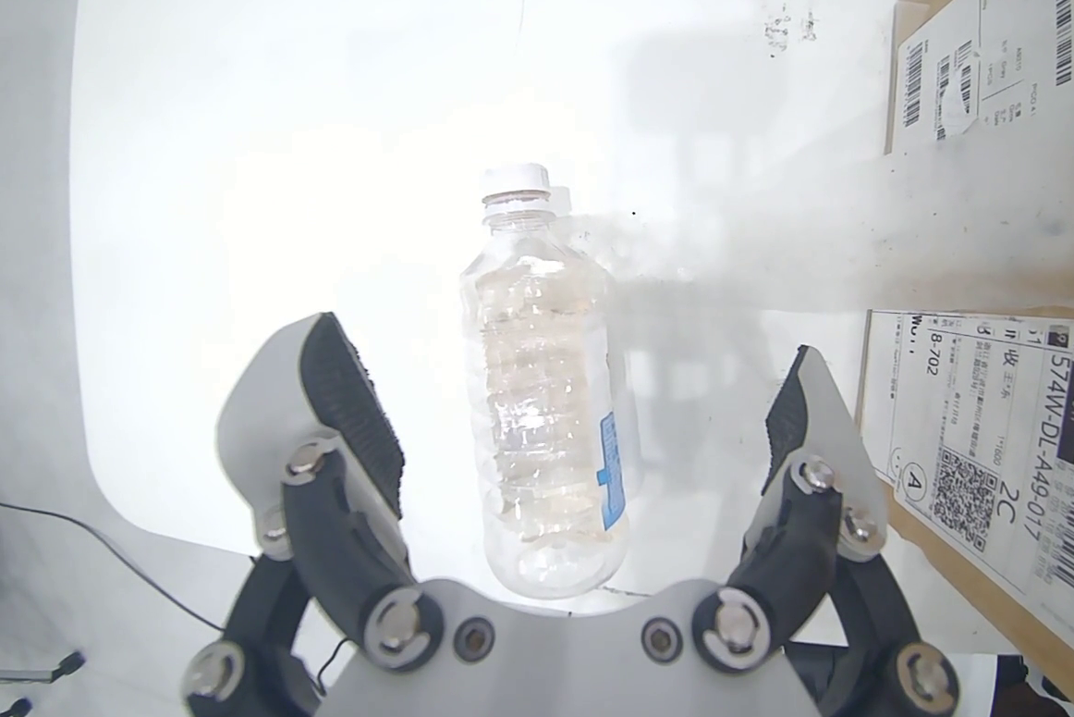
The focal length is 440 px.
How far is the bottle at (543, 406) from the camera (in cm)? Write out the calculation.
Physical size ≈ 17.8 cm
Endpoints: (525, 165), (558, 597)
Size in pixels = √((558 − 525)² + (597 − 165)²) = 433 px
Distance from the camera = focal length × physical size ÷ size in pixels = 440 × 17.8 ÷ 433 = 18.1 cm
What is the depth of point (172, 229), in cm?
24.6
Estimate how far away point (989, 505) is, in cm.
13.0
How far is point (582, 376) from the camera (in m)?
0.177
